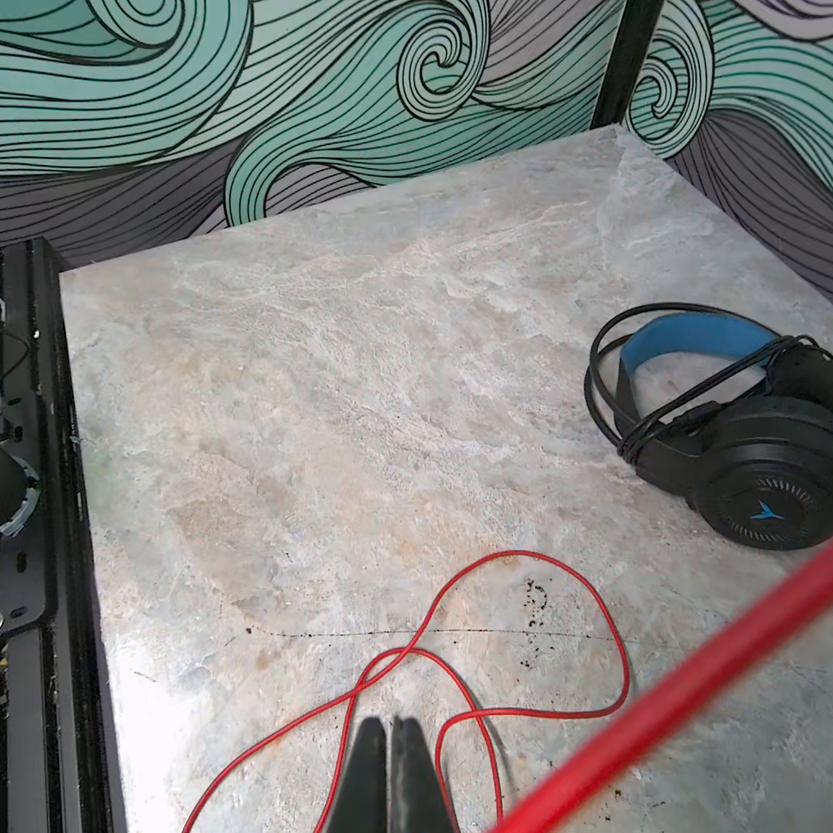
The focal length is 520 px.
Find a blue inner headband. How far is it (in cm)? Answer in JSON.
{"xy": [690, 333], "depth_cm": 46.0}
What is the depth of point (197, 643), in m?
0.352
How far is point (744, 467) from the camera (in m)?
0.332
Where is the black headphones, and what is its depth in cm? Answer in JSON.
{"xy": [777, 461], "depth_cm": 32.0}
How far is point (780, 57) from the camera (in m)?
0.521
